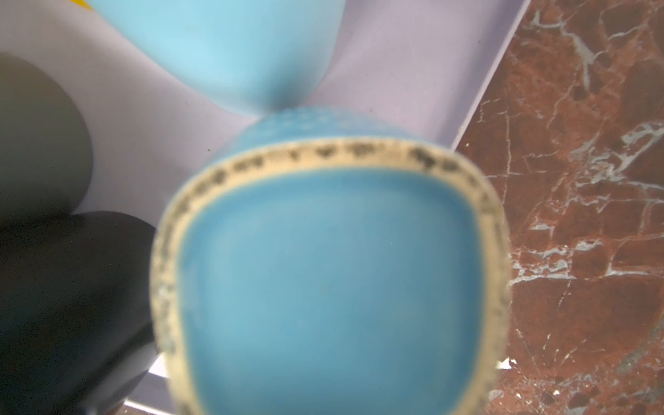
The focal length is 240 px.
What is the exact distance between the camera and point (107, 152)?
12.1 cm

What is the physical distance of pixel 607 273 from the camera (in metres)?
0.17

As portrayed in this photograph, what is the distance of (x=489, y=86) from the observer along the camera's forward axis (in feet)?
0.46

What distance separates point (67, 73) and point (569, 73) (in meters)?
0.27

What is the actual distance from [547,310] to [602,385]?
82 mm

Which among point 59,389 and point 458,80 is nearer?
point 59,389

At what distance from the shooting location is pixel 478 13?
5.12 inches

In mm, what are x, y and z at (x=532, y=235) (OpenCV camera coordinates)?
(127, 16, 159)

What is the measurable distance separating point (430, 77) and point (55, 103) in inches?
7.18

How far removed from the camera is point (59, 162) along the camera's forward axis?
105 millimetres

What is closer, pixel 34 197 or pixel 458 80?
pixel 34 197

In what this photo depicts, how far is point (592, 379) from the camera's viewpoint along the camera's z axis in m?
0.19

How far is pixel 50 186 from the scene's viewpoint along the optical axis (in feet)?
0.34

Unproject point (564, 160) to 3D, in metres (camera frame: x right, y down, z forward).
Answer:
(0.140, -0.027, 0.153)

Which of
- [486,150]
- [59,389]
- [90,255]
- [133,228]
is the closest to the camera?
[59,389]

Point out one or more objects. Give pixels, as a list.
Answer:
- blue mug [330,290]
- pale cup [229,39]

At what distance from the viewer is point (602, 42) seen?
0.469ft

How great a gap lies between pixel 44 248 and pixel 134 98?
74 millimetres
